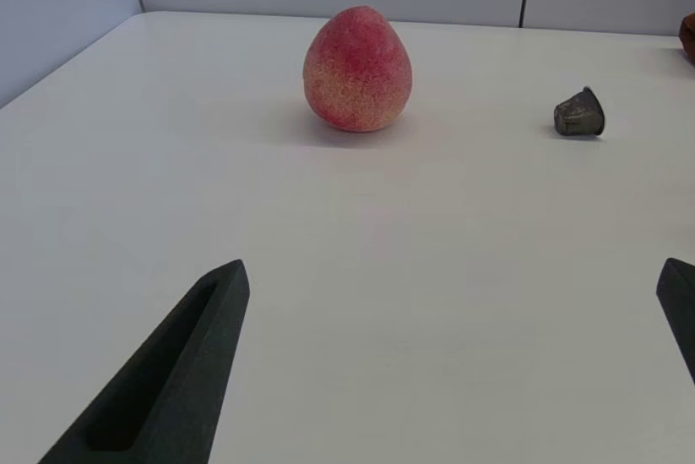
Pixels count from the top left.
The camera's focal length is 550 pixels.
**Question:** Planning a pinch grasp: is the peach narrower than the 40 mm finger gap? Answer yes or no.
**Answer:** No

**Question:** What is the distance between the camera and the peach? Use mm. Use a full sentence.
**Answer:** The peach lies at roughly 344 mm from the camera.

